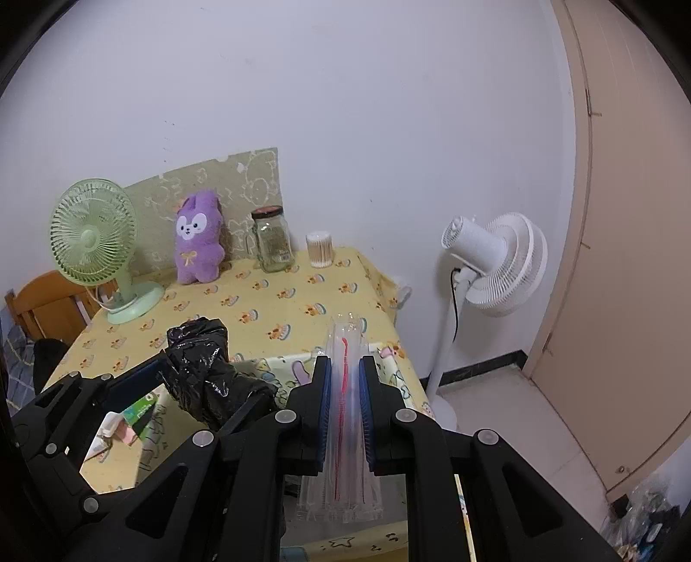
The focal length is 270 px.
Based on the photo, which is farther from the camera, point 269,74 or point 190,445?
point 269,74

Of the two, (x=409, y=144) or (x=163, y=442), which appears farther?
(x=409, y=144)

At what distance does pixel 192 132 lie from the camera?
0.49 metres

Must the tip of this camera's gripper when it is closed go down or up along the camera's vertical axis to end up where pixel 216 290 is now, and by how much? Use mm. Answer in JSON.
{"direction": "up", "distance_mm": 53}

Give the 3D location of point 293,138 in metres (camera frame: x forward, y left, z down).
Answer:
(0.551, 0.122, -0.383)

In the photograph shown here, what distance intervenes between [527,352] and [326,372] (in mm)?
1381

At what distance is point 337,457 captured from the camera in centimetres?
9.1

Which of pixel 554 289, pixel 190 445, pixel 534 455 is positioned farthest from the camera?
pixel 554 289

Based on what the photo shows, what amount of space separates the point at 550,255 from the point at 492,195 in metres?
0.43

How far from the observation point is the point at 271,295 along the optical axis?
0.50 meters

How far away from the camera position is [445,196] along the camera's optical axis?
68.1 centimetres

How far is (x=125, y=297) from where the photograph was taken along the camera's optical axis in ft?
1.56

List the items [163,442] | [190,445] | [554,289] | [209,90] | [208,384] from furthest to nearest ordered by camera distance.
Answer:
[554,289] > [209,90] > [163,442] > [208,384] > [190,445]

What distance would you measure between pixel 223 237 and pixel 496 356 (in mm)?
1206

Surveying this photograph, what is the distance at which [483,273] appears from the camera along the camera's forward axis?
2.015ft

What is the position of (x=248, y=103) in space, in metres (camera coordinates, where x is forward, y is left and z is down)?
(0.483, 0.227, -0.467)

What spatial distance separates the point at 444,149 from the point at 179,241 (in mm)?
722

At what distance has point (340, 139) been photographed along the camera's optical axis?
570mm

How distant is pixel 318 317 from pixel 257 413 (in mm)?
314

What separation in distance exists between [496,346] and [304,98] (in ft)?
3.87

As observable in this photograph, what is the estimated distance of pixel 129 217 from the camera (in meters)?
0.38

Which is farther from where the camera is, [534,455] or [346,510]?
[534,455]

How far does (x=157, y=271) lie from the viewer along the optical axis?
0.64 meters

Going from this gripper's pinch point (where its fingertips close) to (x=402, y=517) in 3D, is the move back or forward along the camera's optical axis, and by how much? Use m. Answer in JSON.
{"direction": "forward", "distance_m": 0.019}

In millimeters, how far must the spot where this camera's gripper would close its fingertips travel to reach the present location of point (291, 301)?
358

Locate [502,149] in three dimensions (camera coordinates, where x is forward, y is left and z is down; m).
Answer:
(0.618, -0.488, -0.457)

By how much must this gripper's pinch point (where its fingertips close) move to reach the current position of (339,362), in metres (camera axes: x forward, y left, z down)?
(0.000, 0.003, -0.005)
